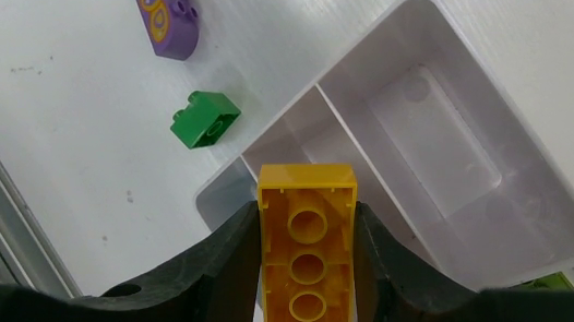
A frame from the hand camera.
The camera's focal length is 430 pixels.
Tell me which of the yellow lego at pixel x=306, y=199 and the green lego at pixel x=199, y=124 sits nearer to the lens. the yellow lego
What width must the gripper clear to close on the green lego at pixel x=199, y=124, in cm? 4.0 cm
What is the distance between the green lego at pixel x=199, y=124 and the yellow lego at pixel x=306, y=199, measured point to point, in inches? 5.7 in
